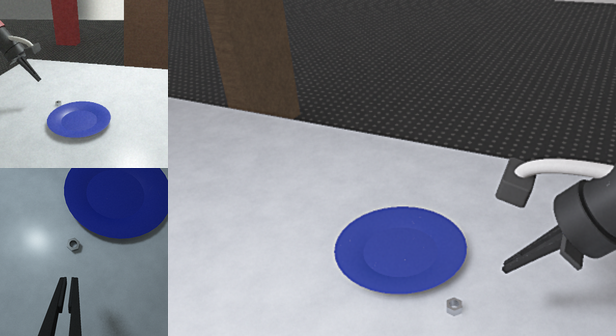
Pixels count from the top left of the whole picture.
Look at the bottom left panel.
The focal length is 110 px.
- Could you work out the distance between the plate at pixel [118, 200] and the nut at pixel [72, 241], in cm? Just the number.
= 11.5
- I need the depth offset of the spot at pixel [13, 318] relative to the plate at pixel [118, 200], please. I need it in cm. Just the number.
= -5.0
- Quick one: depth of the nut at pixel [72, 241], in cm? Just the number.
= 18.3
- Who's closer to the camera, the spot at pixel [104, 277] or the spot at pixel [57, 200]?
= spot at pixel [104, 277]
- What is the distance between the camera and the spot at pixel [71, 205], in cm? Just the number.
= 19.0
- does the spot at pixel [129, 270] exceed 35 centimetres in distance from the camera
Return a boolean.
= false
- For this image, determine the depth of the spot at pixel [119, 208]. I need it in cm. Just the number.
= 20.3
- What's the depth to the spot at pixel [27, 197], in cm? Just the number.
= 20.6
